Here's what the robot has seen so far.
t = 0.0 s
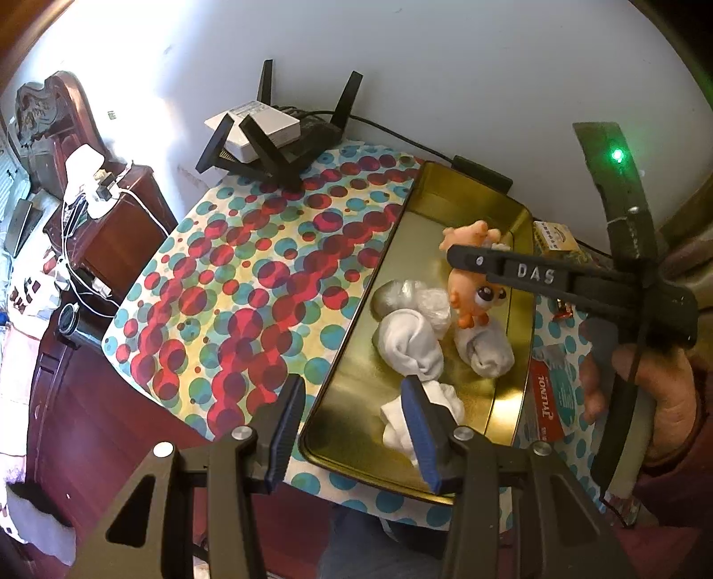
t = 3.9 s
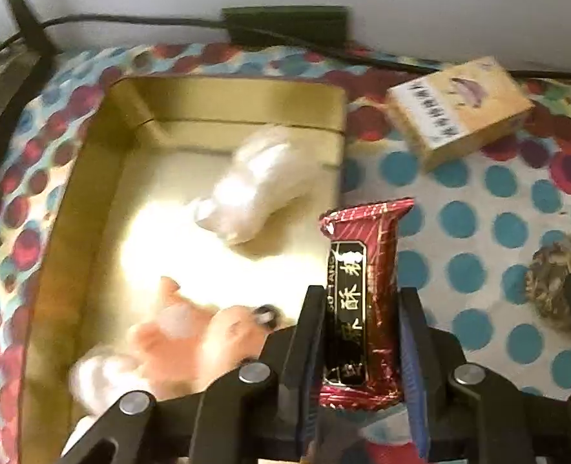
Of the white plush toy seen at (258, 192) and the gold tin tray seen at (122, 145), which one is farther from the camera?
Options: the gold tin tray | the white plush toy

the gold tin tray

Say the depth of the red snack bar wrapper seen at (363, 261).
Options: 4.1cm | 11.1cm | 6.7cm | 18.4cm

11.1cm

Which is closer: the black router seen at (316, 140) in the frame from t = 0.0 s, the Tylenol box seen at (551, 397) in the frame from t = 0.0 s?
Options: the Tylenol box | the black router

the Tylenol box

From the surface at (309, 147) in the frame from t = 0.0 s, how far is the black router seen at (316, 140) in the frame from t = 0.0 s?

2.2cm

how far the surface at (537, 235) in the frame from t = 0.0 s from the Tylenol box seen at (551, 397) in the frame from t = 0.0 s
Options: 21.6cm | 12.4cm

21.6cm

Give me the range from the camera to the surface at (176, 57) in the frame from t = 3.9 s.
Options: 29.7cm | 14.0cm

29.7cm

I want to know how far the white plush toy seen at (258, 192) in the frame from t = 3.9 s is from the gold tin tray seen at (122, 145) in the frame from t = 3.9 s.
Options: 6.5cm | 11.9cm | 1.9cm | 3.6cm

11.9cm

